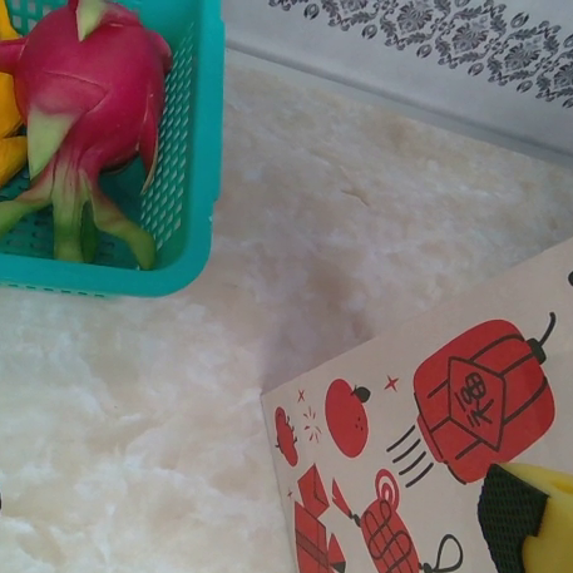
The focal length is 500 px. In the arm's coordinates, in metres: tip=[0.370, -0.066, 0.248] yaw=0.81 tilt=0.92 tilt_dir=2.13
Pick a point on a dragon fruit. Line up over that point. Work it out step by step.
Dragon fruit: pixel (87, 88)
Going straight down, the gripper lands at: (117, 510)
Error right in the image ≈ -0.052 m
Error up in the image ≈ 0.225 m
Image right, in the arm's axes = (cos(yaw), sin(yaw)) = (cos(0.81), sin(0.81)) = (0.689, 0.724)
Image up, in the arm's axes = (-sin(yaw), cos(yaw)) = (-0.724, 0.689)
Move = error right × image right + error up × image up = -0.052 × (0.689, 0.724) + 0.225 × (-0.724, 0.689) = (-0.199, 0.117) m
Goal = tip + move = (0.370, -0.066) + (-0.199, 0.117) = (0.171, 0.051) m
Length of the move = √((-0.199)² + 0.117²) = 0.231 m
Lined up already (within 0.02 m)? 0.231 ≥ 0.02, so no
